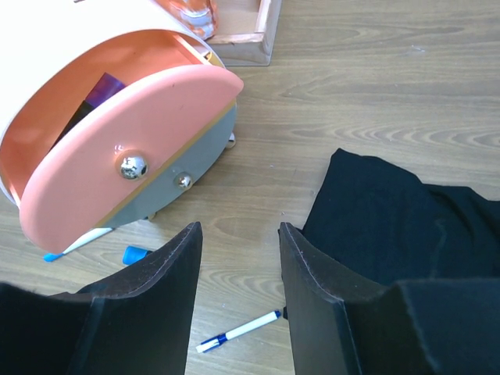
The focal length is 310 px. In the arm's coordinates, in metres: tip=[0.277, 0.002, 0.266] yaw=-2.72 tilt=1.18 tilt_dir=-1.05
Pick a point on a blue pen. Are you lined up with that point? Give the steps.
Blue pen: at (216, 341)
Spot straight below the gripper: (292, 262)
Offset right in the image ≈ -0.095 m
Offset up in the image ≈ -0.093 m
Image right, in the arm's axes = (cos(yaw), sin(yaw)) = (cos(-2.72), sin(-2.72)) = (-0.912, -0.409)
Image up, in the arm's axes = (-sin(yaw), cos(yaw)) = (0.409, -0.912)
Move = offset right · image right + offset up · image up = -0.095 · (-0.912, -0.409) + (-0.093) · (0.409, -0.912) = (0.049, 0.124) m
New position = tip + move = (0.277, 0.002) + (0.049, 0.124) = (0.326, 0.126) m
Length of the move = √(0.049² + 0.124²) = 0.133 m
Lined up (within 0.02 m)? 0.133 ≥ 0.02, so no
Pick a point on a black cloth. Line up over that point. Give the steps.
Black cloth: at (393, 226)
Spot straight below the gripper: (292, 262)
Offset right in the image ≈ 0.119 m
Offset up in the image ≈ 0.035 m
Image right, in the arm's axes = (cos(yaw), sin(yaw)) = (cos(-2.72), sin(-2.72)) = (-0.912, -0.409)
Image up, in the arm's axes = (-sin(yaw), cos(yaw)) = (0.409, -0.912)
Move = offset right · image right + offset up · image up = 0.119 · (-0.912, -0.409) + 0.035 · (0.409, -0.912) = (-0.094, -0.081) m
New position = tip + move = (0.277, 0.002) + (-0.094, -0.081) = (0.183, -0.079) m
Length of the move = √((-0.094)² + (-0.081)²) = 0.124 m
Lined up to begin with (within 0.02 m)? 0.124 ≥ 0.02, so no
